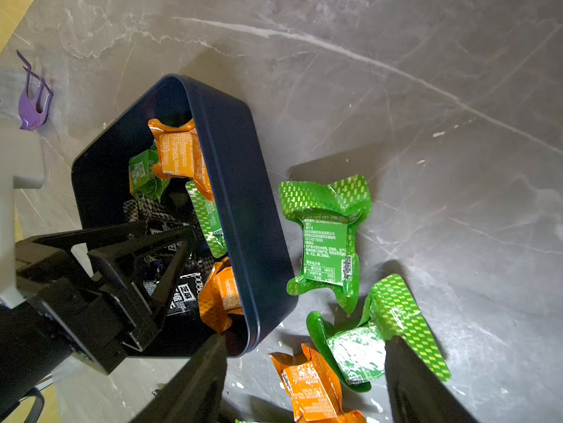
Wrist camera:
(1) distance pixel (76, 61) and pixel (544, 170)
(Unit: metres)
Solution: roughly 0.507 metres
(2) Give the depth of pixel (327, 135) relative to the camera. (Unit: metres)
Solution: Approximately 0.174 metres.
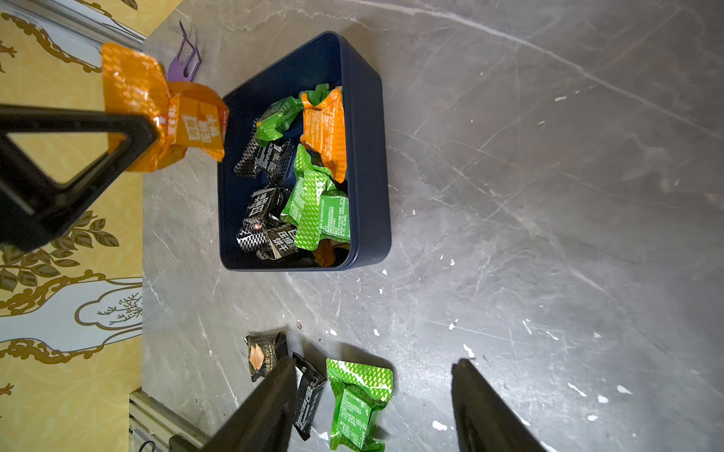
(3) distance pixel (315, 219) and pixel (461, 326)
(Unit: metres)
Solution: roughly 0.150 metres
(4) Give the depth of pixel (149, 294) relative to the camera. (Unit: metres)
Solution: Approximately 0.522 metres.
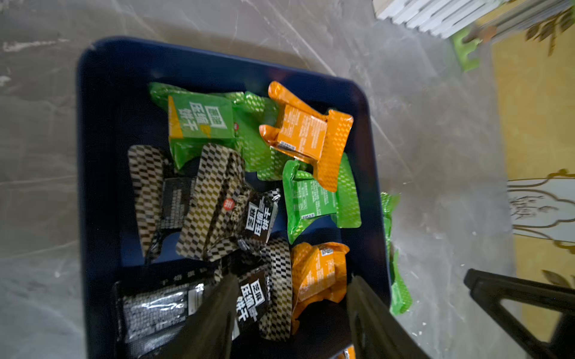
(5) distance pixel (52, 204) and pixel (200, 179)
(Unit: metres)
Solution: roughly 0.085 metres
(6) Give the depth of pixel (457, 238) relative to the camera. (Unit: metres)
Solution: Approximately 0.335 metres.
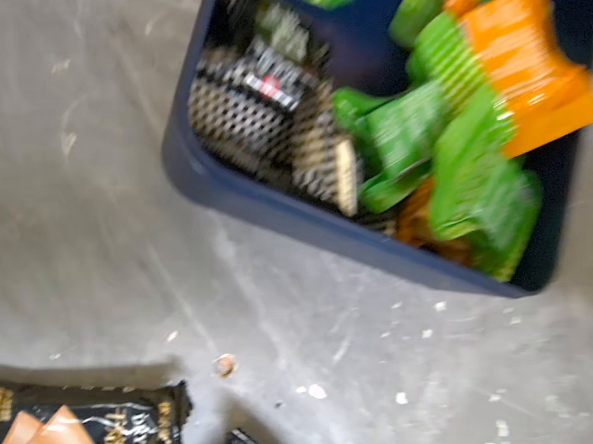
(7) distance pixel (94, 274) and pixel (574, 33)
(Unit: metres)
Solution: roughly 0.272 metres
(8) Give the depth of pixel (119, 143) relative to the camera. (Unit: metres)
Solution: Approximately 0.173 metres.
